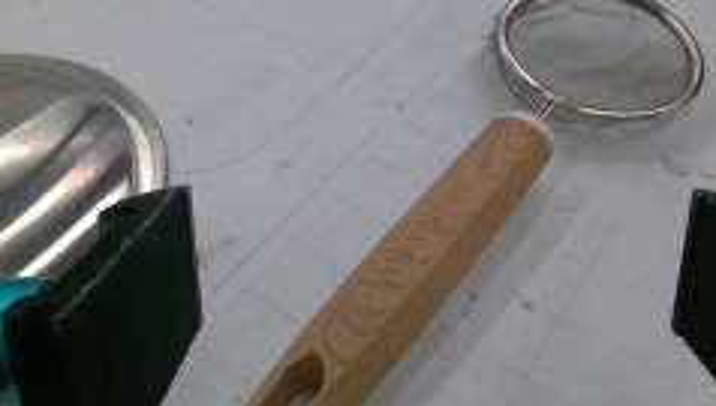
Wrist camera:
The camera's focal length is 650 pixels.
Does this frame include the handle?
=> Yep.
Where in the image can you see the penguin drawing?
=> No penguin drawing visible.
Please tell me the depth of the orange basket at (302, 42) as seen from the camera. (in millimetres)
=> Not found.
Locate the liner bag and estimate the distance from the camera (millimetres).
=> No liner bag in view.
